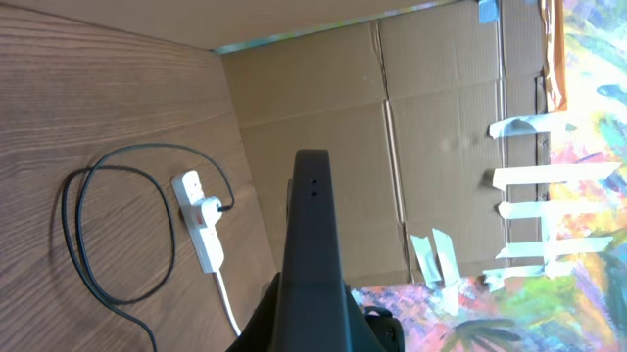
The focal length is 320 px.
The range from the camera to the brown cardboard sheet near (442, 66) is thirty-three inches.
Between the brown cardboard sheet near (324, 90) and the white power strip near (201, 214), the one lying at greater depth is the brown cardboard sheet.
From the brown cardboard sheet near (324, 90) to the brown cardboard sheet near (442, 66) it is thirteen inches.
